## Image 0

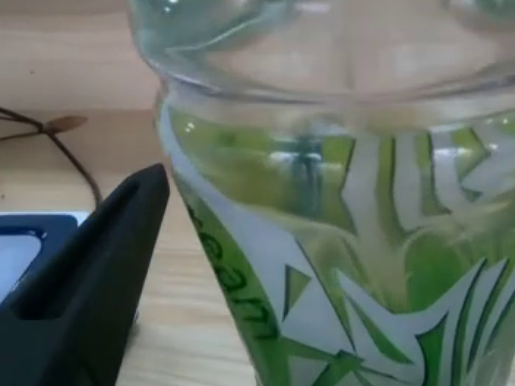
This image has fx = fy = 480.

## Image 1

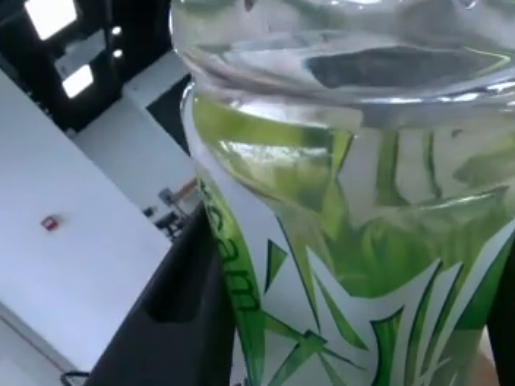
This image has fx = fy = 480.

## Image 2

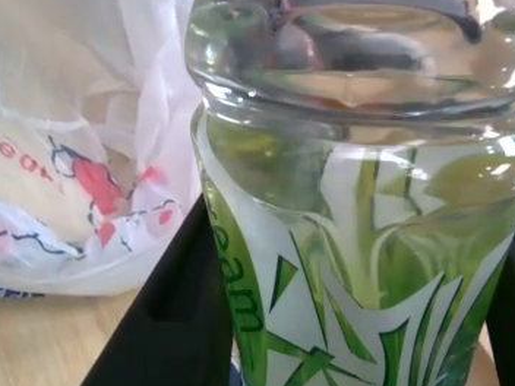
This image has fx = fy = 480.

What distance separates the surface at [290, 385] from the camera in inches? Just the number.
3.5
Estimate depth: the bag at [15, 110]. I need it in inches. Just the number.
13.4
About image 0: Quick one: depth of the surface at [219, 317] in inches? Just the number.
9.9
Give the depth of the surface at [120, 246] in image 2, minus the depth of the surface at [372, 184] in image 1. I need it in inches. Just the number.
8.1
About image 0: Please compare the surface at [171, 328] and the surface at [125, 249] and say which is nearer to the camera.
surface at [125, 249]
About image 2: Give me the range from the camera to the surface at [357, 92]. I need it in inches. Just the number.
2.9
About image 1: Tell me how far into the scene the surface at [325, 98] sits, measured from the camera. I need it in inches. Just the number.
2.8
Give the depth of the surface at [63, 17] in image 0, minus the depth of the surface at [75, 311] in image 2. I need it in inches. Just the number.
9.7
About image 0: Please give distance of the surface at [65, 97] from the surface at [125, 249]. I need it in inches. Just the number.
20.6
